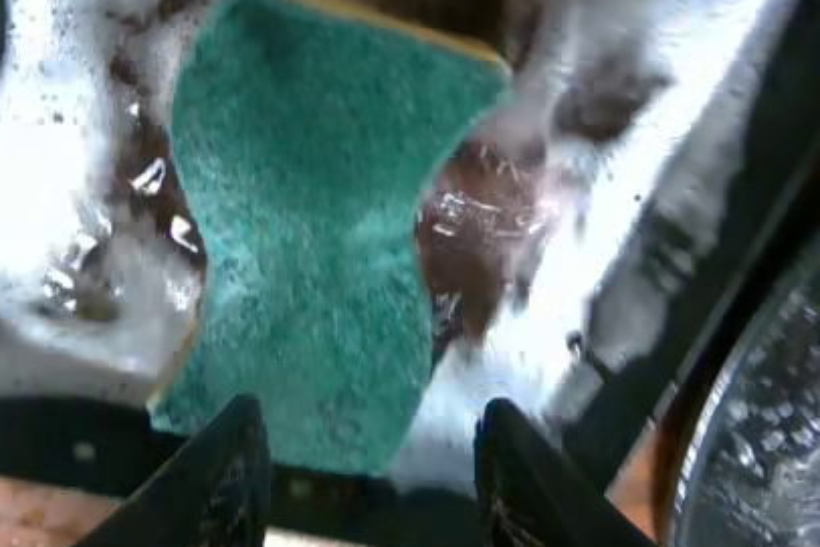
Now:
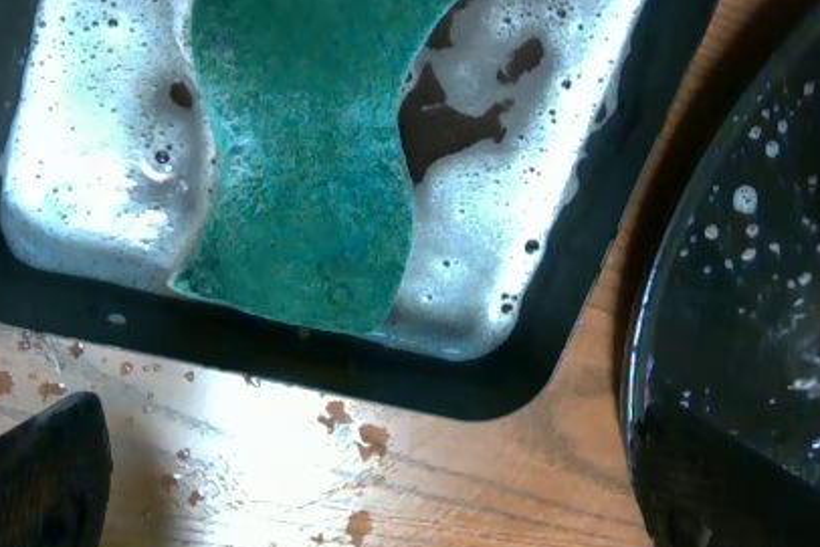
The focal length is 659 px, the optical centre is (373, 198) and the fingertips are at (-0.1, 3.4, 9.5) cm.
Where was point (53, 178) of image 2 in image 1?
[8, 276]
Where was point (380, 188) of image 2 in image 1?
[392, 306]
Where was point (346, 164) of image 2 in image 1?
[352, 285]
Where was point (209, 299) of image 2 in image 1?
[192, 433]
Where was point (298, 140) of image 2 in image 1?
[297, 267]
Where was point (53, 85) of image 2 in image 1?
[4, 169]
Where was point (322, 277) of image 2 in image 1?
[324, 414]
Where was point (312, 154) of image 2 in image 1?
[312, 283]
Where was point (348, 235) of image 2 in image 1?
[355, 365]
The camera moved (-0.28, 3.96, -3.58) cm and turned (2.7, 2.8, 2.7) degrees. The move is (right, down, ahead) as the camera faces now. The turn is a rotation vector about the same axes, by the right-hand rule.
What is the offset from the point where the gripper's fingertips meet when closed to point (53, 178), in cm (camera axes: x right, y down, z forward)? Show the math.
Match in image 1: (8, 276)
Lens distortion: small
With the camera's turn undone = (8, 276) rotated by (-2.7, -2.8, -2.7) degrees = (-33, 329)
Parallax in y = 329 − 178 = 151 px
Pixels from centre = 329 − 198 = 131 px
Depth = (focal length × move down − pixels from centre × move ahead) / parallax = (659 × 3.96 − 131 × (-3.58)) / 151 = (2609.64 − (-468.98)) / 151 = 3078.62 / 151 = 20.4 cm
Right of the camera = (x − centre x) × depth / focal length = (53 − 373) × 20.4 / 659 = -9.9 cm
Down from the camera = (y − centre y) × depth / focal length = (178 − 198) × 20.4 / 659 = -0.6 cm
From the fingertips = (right, down, depth) − fingertips = (-9.9, -0.6, 20.4) − (-0.1, 3.4, 9.5) = (-9.8, -4.0, 10.9) cm
Would closing now pinch that exact spot? no
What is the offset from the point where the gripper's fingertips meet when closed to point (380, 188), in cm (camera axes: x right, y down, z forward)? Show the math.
Match in image 1: (392, 306)
Lens distortion: small
With the camera's turn undone = (392, 306) rotated by (-2.7, -2.8, -2.7) degrees = (366, 338)
Parallax in y = 338 − 188 = 150 px
Pixels from centre = 338 − 198 = 140 px
Depth = (focal length × move down − pixels from centre × move ahead) / parallax = (659 × 3.96 − 140 × (-3.58)) / 150 = (2609.64 − (-501.2)) / 150 = 3110.84 / 150 = 20.7 cm
Right of the camera = (x − centre x) × depth / focal length = (380 − 373) × 20.7 / 659 = 0.2 cm
Down from the camera = (y − centre y) × depth / focal length = (188 − 198) × 20.7 / 659 = -0.3 cm
From the fingertips = (right, down, depth) − fingertips = (0.2, -0.3, 20.7) − (-0.1, 3.4, 9.5) = (0.3, -3.7, 11.2) cm
Would closing now pinch that exact spot? no
